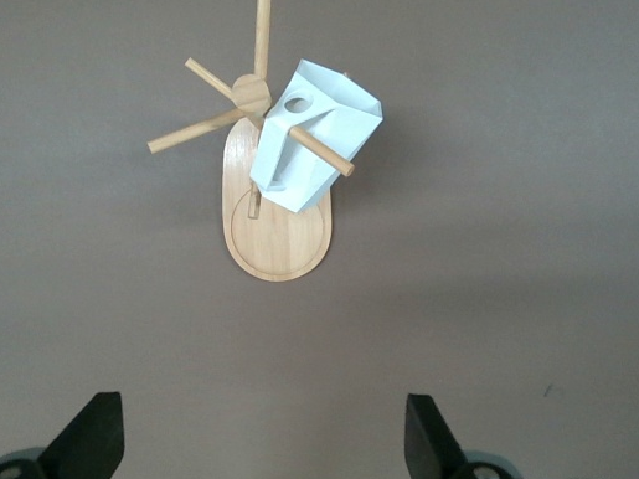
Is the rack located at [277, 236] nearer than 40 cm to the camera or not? No.
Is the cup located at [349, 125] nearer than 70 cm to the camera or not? Yes.
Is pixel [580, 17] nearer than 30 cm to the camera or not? No.
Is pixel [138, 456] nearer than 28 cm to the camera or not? No.
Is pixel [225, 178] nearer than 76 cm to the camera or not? Yes.
